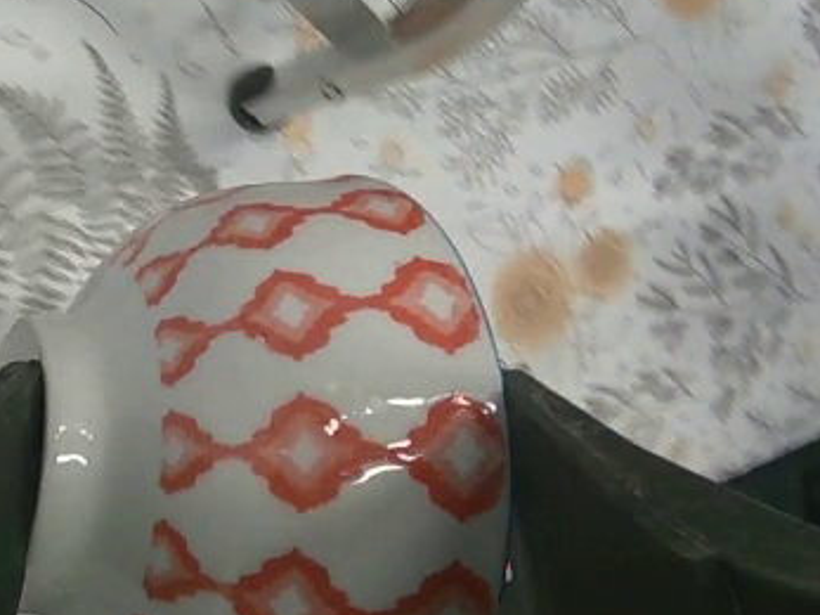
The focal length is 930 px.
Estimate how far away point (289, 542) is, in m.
0.123
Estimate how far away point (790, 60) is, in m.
0.446
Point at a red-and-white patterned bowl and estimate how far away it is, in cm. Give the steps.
Location: (263, 580)
Edge pixels: (36, 523), (507, 483)
Size in pixels = √((507 - 36)² + (523 - 483)²) = 473 px
Physical size ≈ 6.9 cm
Depth = focal length · physical size / size in pixels = 930 · 6.9 / 473 = 13.6 cm
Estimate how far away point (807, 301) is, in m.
0.455
